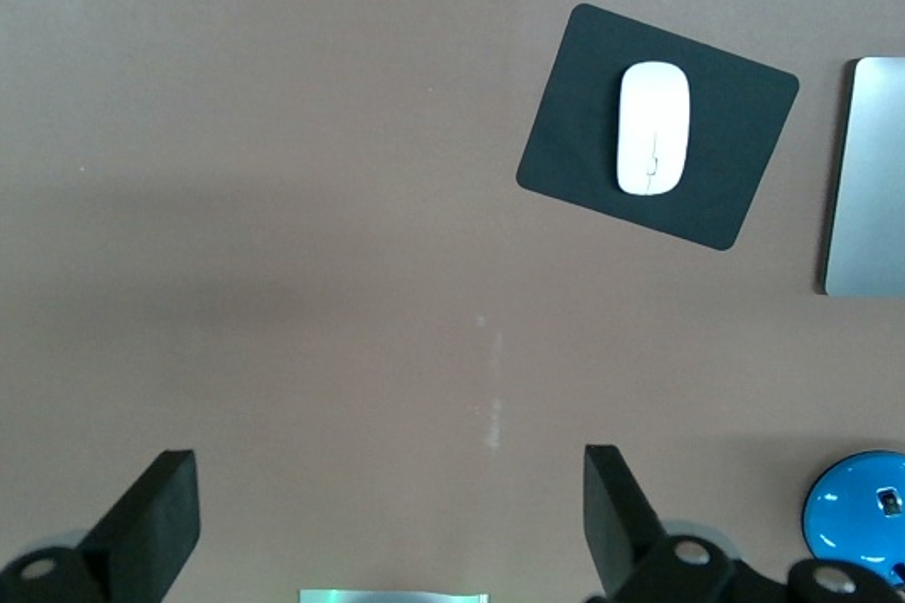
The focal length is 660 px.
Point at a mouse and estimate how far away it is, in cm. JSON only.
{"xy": [656, 100], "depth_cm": 54.0}
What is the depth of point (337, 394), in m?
0.617
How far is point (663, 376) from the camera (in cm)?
61.3
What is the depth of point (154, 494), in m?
0.129
